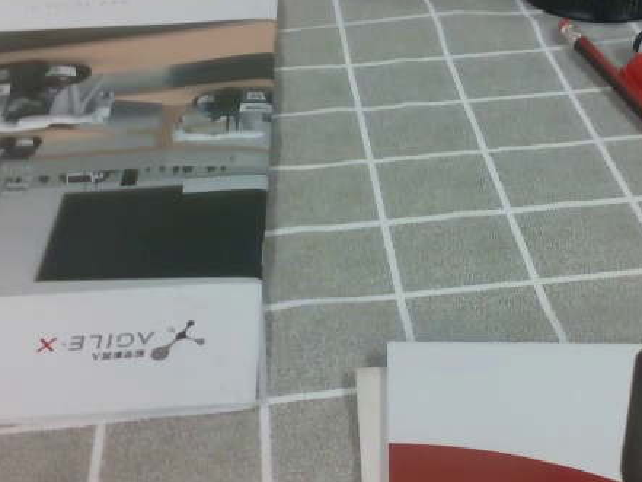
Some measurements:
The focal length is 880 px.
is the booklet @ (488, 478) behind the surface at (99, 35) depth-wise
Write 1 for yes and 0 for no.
0
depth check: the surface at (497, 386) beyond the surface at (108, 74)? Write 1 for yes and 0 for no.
0
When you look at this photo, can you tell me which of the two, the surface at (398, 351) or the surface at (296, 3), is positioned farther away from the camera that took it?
the surface at (296, 3)
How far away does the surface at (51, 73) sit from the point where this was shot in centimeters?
41.9cm
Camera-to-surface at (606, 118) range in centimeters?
37.5cm
